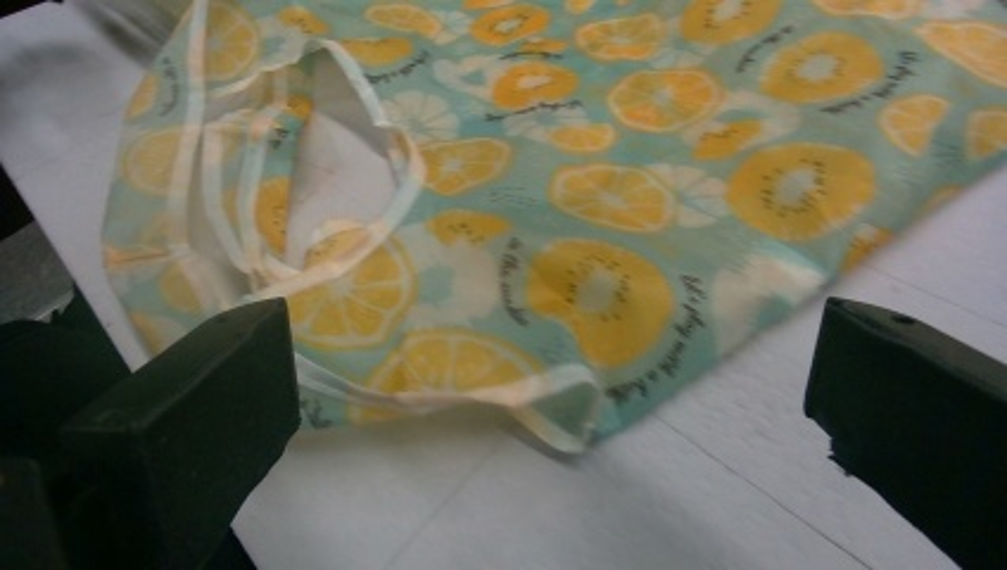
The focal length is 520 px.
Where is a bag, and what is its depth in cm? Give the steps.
Location: (618, 203)
Edge pixels: (105, 225), (906, 225)
Size in the image = 906 - 105 = 801 px
True size: about 30.4 cm
Depth = focal length * true size / size in the image = 520 * 30.4 / 801 = 19.7 cm
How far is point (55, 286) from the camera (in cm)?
23.4
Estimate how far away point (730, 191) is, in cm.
19.7
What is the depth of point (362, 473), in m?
0.159
